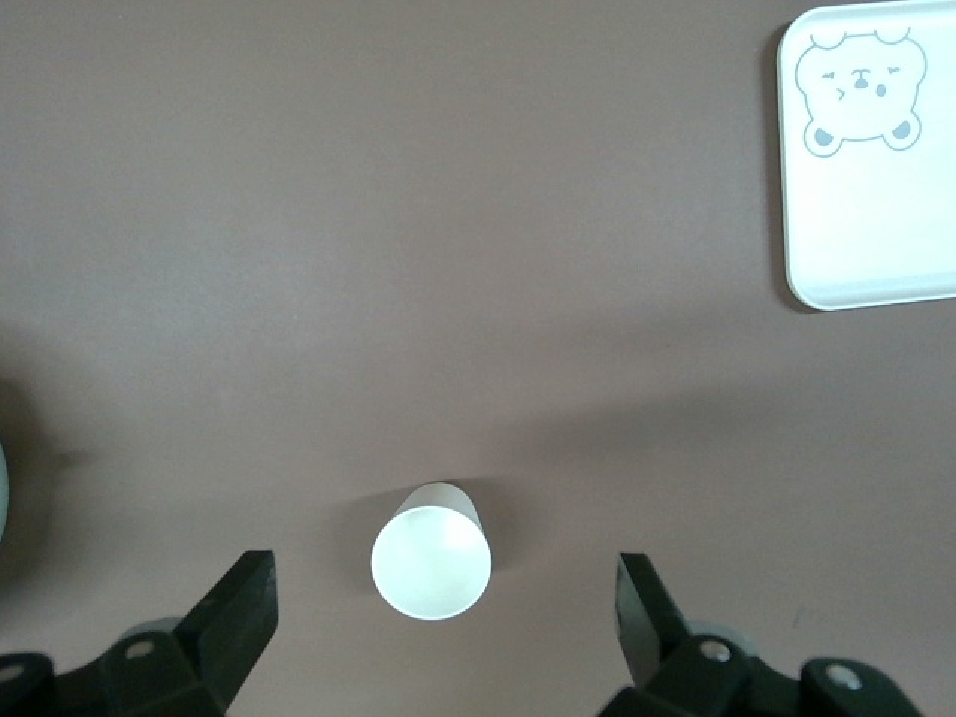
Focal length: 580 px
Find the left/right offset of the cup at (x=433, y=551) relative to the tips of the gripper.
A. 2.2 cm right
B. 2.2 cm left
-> B.
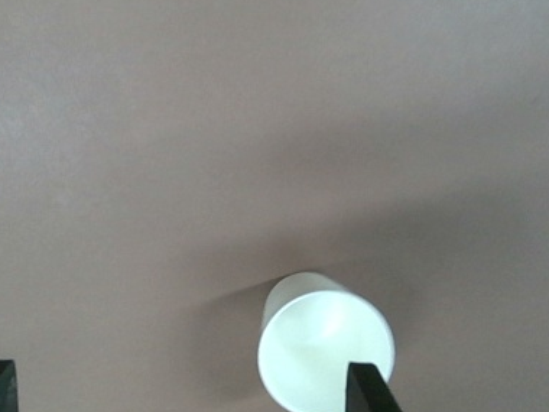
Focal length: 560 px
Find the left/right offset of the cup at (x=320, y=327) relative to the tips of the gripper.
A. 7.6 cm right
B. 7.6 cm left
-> A.
